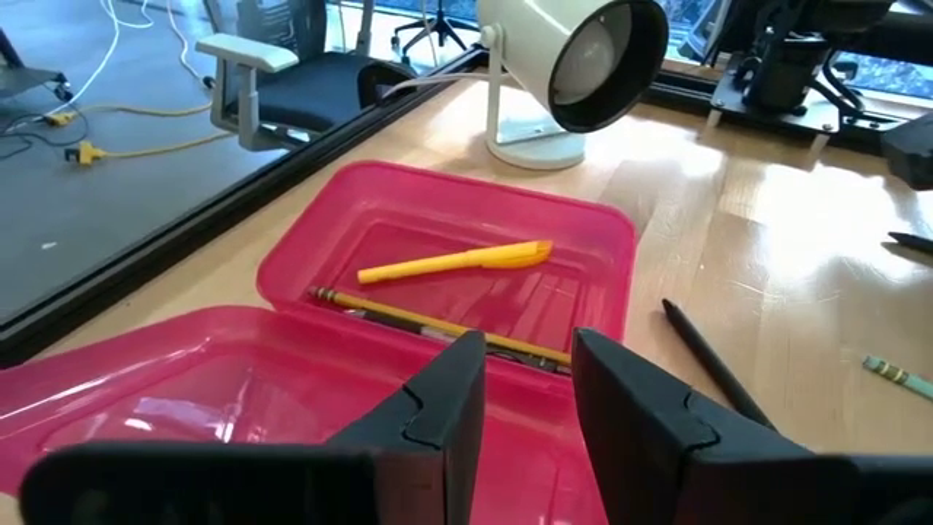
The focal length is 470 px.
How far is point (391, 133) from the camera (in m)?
0.501
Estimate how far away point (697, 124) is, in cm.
52.8
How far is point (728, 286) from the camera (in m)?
0.338
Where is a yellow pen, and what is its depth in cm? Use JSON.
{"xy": [459, 263], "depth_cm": 33.0}
